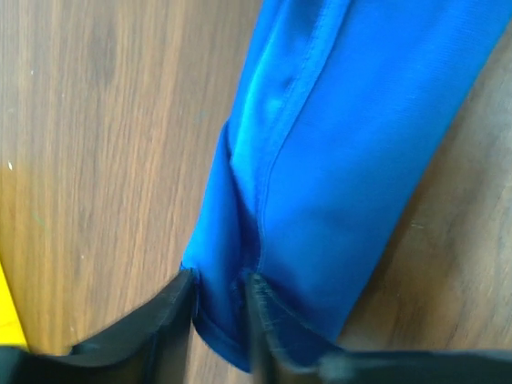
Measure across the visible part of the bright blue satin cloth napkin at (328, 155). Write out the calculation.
True size ≈ 7.4 cm
Edge pixels: (234, 104), (407, 199)
Size in pixels = √((407 − 234)² + (199 − 104)²) = 197 px
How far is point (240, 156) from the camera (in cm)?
13.3
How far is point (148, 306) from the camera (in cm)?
10.1
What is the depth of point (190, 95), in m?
0.178
